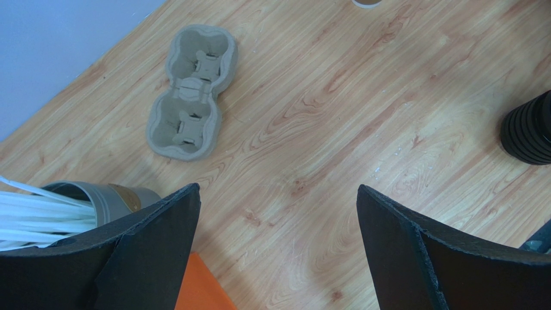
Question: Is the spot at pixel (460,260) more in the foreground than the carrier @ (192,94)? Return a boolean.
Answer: True

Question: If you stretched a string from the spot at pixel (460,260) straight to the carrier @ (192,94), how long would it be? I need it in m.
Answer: ~0.413 metres.

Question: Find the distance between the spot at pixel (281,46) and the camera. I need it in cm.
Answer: ~48.6 centimetres.

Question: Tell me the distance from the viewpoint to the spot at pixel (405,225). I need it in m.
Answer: ~0.092 metres.

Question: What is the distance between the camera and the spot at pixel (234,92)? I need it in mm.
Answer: ~482 millimetres.

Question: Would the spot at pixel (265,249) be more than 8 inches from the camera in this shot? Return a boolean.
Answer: True

